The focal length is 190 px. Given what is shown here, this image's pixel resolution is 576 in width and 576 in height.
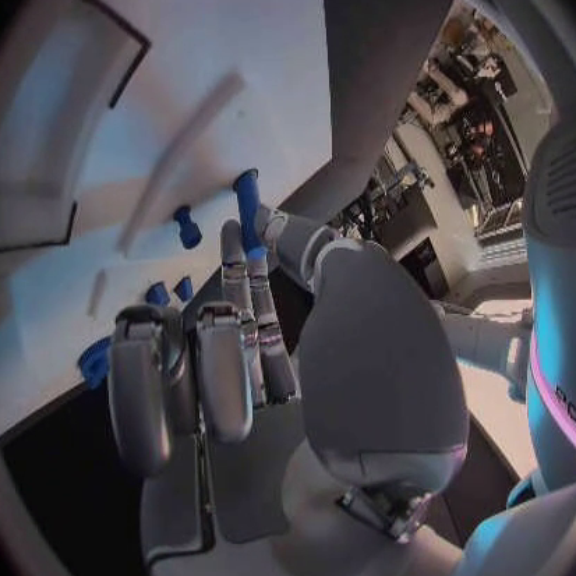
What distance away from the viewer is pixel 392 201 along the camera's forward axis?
4.346 ft

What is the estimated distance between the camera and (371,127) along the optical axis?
199 mm

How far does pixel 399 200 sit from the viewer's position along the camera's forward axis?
4.248ft

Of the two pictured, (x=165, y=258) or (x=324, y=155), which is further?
(x=324, y=155)

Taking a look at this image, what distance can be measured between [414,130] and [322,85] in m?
3.271

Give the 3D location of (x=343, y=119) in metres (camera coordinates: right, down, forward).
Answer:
(0.053, -0.134, 0.152)

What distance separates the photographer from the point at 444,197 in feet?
7.309

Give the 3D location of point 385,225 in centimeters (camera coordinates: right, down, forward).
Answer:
(79.1, -41.7, 137.3)

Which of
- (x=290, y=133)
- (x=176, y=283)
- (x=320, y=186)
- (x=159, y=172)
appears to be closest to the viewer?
(x=159, y=172)

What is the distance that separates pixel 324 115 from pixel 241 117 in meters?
0.079

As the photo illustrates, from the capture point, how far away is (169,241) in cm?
12.5

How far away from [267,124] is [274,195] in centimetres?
9.2

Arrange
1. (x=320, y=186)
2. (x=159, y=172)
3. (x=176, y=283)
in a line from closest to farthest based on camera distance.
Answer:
(x=159, y=172) < (x=176, y=283) < (x=320, y=186)

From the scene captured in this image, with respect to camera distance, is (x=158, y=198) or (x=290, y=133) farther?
(x=290, y=133)

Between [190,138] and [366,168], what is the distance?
14.73 inches

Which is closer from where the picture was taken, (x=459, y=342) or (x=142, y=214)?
(x=142, y=214)

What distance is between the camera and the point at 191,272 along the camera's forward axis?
0.661 ft

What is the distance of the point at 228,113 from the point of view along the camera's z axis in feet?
0.258

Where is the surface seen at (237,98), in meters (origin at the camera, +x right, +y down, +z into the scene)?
(-0.026, -0.076, 0.075)

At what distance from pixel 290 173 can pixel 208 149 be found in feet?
0.352

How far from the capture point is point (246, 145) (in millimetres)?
107

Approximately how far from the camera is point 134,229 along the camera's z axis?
0.089 meters
